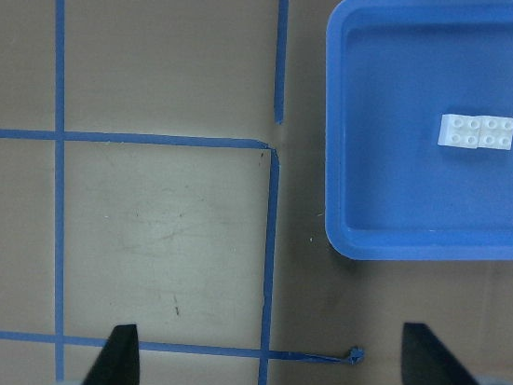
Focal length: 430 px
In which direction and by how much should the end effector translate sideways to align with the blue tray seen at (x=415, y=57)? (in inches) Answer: Approximately 7 in right.
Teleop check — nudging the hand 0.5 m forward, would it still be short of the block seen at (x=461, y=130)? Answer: no
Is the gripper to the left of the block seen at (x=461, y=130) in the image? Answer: yes
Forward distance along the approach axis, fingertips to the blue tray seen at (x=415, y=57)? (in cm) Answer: 31 cm in the pointing direction.
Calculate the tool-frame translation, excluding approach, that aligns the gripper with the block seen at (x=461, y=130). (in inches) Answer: It's 8 in right and 3 in up.
